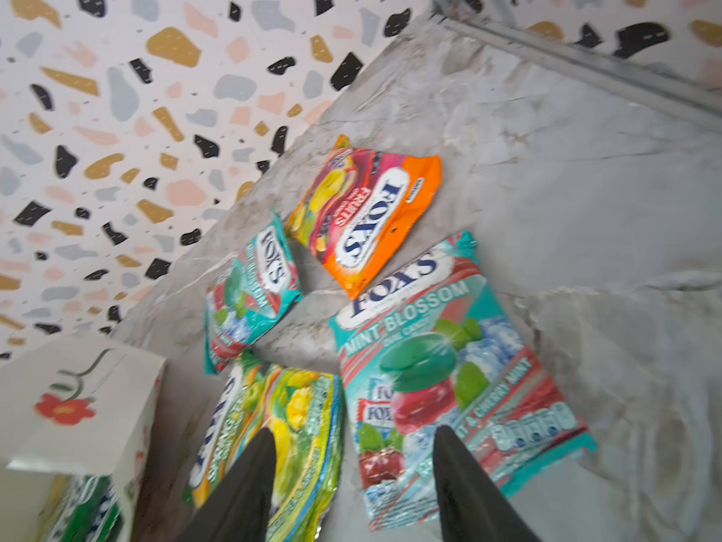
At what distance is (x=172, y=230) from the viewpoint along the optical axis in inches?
22.25

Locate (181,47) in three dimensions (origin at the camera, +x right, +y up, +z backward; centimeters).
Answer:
(-24.3, 28.3, -40.1)

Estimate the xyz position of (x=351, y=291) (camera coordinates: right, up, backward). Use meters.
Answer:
(-0.009, -0.017, -0.262)

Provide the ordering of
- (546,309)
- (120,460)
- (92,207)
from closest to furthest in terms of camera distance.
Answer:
(546,309) → (120,460) → (92,207)

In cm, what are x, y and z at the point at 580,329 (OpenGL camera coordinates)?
(13.0, -3.3, -18.3)

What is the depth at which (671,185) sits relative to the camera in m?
0.187

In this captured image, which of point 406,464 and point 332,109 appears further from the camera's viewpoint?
point 332,109

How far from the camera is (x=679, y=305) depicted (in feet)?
0.539

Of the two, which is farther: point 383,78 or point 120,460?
point 383,78

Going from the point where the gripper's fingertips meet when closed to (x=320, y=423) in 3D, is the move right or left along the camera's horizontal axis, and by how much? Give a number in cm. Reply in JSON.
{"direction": "left", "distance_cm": 2.8}

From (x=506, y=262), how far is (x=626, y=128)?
118 mm

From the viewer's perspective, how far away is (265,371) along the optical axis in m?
0.276

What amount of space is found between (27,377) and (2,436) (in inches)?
3.04

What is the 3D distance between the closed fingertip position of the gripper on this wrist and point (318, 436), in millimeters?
157

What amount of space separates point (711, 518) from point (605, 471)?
0.115 feet

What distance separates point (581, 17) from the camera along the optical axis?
0.299m

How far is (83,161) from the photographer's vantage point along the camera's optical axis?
44.7cm

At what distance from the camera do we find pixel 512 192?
0.796 feet

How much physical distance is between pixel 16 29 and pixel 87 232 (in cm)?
27.7

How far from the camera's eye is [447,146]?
0.301 meters

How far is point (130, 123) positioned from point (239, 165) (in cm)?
15.8

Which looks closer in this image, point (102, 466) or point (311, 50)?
point (102, 466)

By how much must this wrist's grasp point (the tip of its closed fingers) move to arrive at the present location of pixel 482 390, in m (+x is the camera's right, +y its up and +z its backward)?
(0.074, -0.015, -0.084)

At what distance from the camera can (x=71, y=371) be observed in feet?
0.954

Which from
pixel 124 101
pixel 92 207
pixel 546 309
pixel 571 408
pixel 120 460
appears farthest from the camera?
pixel 92 207

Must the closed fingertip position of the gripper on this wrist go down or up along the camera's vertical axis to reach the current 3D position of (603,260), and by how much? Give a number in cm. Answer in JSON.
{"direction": "up", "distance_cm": 5.6}

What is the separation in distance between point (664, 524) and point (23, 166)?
0.731m
